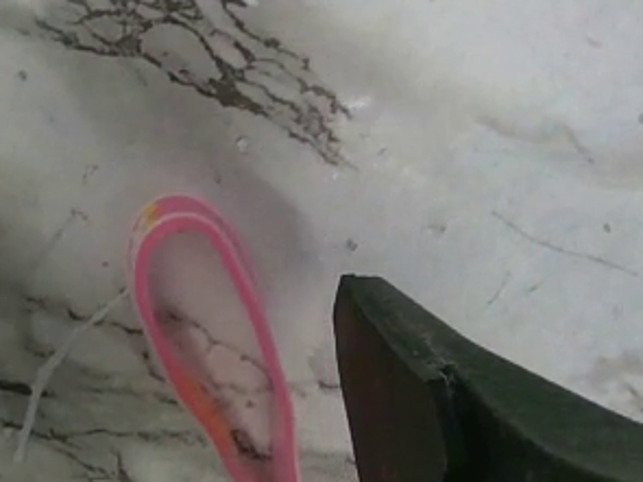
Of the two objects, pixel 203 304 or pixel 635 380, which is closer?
pixel 203 304

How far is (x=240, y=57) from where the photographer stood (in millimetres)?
156

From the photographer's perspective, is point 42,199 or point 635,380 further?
point 635,380

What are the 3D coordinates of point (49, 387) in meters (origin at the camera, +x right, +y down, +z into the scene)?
(-0.054, 0.029, 0.166)

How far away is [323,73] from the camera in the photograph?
0.16m

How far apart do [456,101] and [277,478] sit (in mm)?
85

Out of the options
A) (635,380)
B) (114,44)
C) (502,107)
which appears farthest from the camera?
(635,380)

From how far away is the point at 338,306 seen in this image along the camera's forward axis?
149 mm

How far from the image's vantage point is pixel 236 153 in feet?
0.53

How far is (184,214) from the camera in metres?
0.16

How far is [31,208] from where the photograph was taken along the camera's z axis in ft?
0.51

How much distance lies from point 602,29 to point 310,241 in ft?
0.23

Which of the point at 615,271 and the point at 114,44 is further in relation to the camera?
the point at 615,271

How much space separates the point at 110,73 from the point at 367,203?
0.182ft

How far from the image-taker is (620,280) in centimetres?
18.8

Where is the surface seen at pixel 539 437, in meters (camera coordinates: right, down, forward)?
(0.019, 0.017, 0.082)

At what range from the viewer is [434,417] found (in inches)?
3.81

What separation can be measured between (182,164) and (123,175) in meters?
0.01

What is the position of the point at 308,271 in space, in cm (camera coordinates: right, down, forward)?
(-0.3, 0.6, 17.2)

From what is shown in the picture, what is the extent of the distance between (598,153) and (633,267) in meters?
0.03

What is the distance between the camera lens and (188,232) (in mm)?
163

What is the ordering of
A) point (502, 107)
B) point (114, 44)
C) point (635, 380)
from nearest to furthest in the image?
point (114, 44) → point (502, 107) → point (635, 380)

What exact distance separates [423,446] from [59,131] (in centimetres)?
8.9
